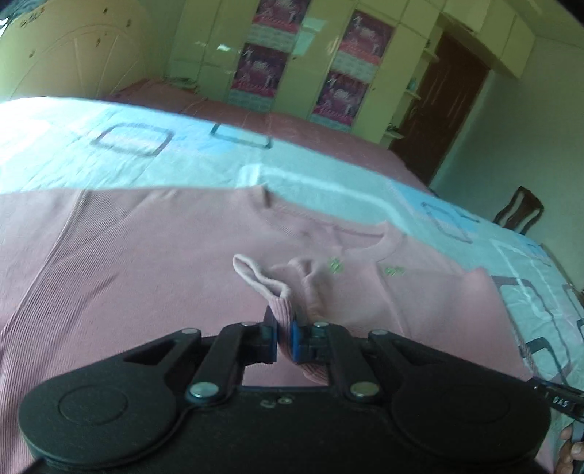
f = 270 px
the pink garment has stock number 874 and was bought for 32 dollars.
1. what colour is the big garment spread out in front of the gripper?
dusty pink
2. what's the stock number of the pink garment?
the pink garment's stock number is 874.
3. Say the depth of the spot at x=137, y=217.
The camera is 0.213 m from the spot at x=137, y=217.
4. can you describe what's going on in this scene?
a black gripper is reaching over a pinkish garment laid out on a light blue patterned cloth, and some of the fabric is bunched up at its fingertips. behind it there are pale green cabinets or wall panels, a brown door and part of a dark chair.
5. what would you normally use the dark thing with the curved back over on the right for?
it looks like a chair, which is used for sitting on.
